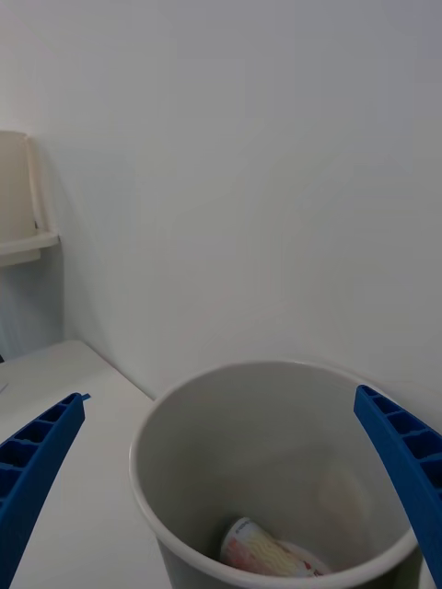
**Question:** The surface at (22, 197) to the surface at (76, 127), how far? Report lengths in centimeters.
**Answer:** Approximately 29.7 cm.

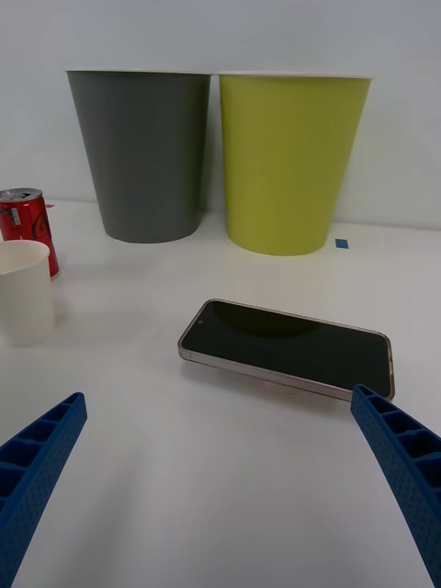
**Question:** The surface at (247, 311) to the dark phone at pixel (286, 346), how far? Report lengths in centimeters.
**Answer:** Approximately 5.6 cm.

